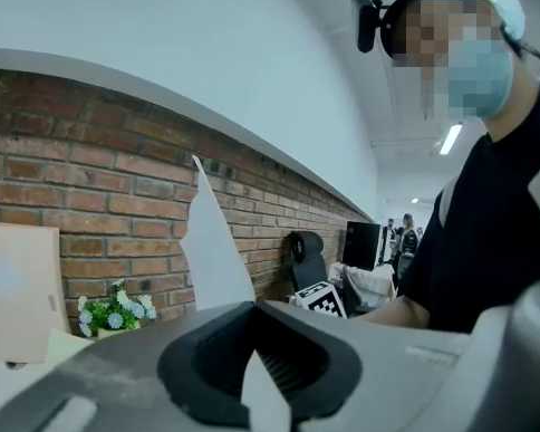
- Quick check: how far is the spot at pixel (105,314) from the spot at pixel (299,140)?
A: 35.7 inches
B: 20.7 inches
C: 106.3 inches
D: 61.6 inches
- A: 35.7 inches
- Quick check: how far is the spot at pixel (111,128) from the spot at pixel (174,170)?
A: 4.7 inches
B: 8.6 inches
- B: 8.6 inches
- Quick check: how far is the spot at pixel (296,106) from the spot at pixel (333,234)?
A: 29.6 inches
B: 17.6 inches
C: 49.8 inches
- C: 49.8 inches
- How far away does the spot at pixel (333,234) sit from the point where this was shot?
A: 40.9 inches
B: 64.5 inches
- B: 64.5 inches
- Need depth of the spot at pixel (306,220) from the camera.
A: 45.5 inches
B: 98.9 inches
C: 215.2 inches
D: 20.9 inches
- A: 45.5 inches
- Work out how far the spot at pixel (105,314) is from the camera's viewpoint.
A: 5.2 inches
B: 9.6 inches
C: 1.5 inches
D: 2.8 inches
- B: 9.6 inches
